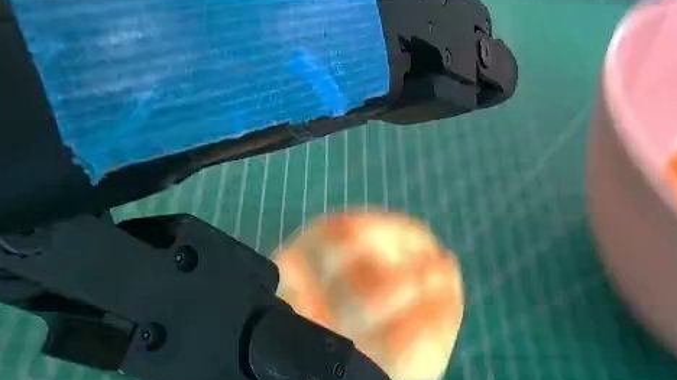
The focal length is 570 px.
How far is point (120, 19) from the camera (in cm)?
5.3
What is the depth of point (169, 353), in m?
0.080
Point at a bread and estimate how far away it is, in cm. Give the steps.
Position in the image: (368, 273)
Edges: (311, 222), (450, 352)
Apparent size = sqrt((450 - 311)**2 + (352 - 222)**2) = 190 px
Real size ~ 6.7 cm
Distance from the camera = focal length * real size / apparent size = 570 * 6.7 / 190 = 20.1 cm
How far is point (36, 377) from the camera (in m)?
0.196
